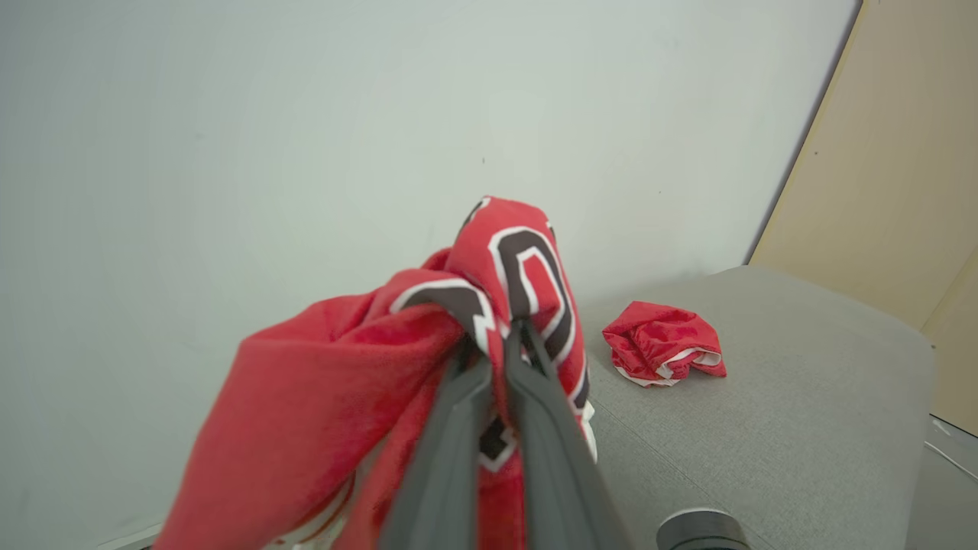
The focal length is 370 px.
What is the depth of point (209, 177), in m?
0.39
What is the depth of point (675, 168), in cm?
92.9
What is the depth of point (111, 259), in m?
0.37
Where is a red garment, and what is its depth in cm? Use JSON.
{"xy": [663, 341], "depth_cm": 52.9}
